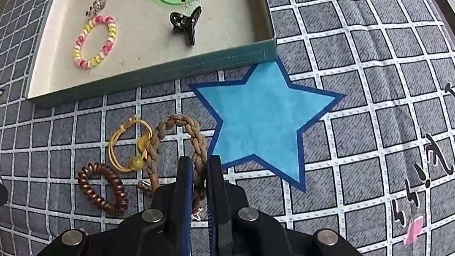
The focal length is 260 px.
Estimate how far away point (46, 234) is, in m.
0.238
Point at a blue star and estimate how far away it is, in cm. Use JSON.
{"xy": [263, 114], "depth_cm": 21.5}
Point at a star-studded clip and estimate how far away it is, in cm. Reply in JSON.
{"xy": [183, 23], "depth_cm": 24.7}
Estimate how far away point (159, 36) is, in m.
0.272
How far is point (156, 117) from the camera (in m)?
0.245
